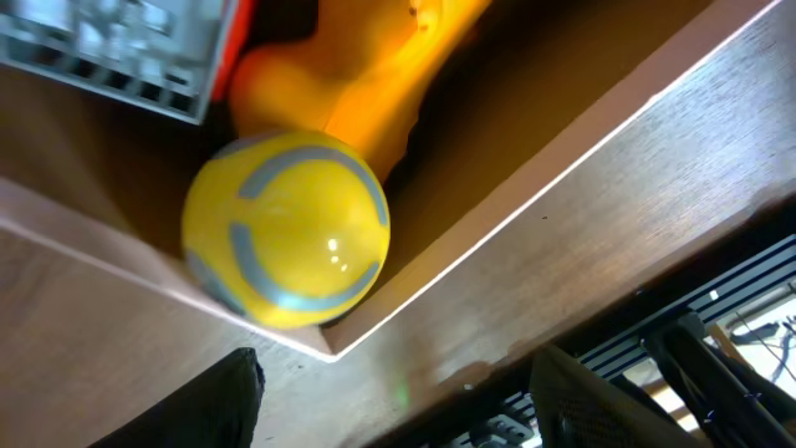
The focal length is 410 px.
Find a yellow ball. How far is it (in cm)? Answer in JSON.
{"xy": [286, 217], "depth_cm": 9.8}
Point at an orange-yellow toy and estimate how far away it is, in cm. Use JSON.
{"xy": [338, 85], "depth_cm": 12.6}
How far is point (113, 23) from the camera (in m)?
0.10
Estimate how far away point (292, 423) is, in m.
0.35
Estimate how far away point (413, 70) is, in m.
0.13
